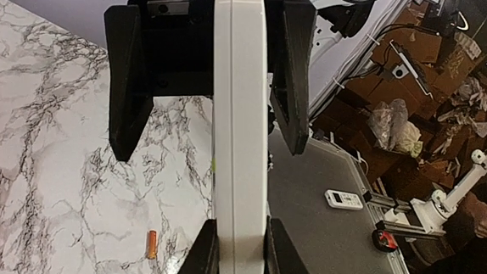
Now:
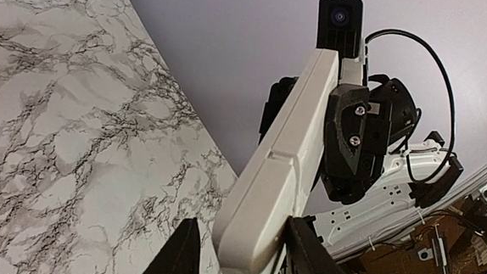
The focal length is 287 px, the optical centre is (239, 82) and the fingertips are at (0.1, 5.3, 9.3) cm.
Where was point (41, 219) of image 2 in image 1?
[14, 223]
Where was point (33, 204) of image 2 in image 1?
[3, 217]
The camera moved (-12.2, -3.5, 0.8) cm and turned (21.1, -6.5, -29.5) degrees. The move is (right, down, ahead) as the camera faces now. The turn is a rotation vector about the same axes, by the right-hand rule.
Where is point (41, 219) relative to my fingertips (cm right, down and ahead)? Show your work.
In image 1: (14, 223)
Lens distortion: too large to triangulate
Estimated depth: about 22.3 cm
Right of the camera: about -20.3 cm
Down from the camera: about 14.1 cm
From the fingertips = (right, down, depth) - fingertips = (-20.3, 14.1, 22.3) - (0.1, 5.3, 9.3) = (-20.4, 8.8, 13.0) cm
Is that point where the fingertips would close? no
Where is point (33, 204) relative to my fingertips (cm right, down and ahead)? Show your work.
In image 1: (3, 217)
Lens distortion: too large to triangulate
Estimated depth: about 22.3 cm
Right of the camera: about -21.1 cm
Down from the camera: about 12.6 cm
From the fingertips = (right, down, depth) - fingertips = (-21.1, 12.6, 22.3) - (0.1, 5.3, 9.3) = (-21.2, 7.3, 13.0) cm
Is that point where the fingertips would close? no
